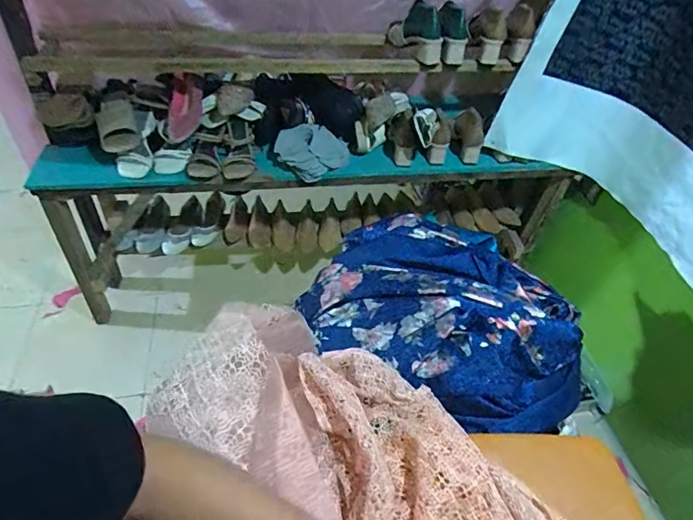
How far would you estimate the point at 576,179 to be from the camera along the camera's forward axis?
1.404m

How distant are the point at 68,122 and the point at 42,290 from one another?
755mm

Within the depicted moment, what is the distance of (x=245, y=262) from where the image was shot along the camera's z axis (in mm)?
1769

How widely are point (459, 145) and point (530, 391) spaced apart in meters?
0.839

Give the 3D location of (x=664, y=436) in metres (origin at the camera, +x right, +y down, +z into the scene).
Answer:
(0.912, 0.507, 1.269)

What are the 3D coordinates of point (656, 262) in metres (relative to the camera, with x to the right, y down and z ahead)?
(0.872, 0.008, 1.246)

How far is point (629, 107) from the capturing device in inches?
46.33

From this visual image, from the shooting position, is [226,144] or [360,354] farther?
[226,144]

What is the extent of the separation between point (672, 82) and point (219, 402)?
1.268m

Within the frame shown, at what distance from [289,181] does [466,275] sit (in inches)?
23.57

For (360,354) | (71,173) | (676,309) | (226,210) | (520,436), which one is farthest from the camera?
(226,210)

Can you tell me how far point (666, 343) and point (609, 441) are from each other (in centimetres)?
36.9

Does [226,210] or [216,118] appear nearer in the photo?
[216,118]

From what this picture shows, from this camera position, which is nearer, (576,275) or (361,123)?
(361,123)

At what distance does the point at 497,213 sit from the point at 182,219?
117.0 cm

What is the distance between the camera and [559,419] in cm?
79.1

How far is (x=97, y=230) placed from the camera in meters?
1.438

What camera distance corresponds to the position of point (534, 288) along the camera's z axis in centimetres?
87.1

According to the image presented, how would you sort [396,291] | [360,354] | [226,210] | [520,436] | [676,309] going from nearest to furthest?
[520,436] → [360,354] → [396,291] → [676,309] → [226,210]

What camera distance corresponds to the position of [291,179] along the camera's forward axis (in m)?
1.227

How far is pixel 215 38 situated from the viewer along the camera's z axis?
119.2 cm

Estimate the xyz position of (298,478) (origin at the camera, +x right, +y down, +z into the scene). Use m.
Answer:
(-0.042, 0.191, 0.388)

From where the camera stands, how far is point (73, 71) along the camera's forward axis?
42.53 inches
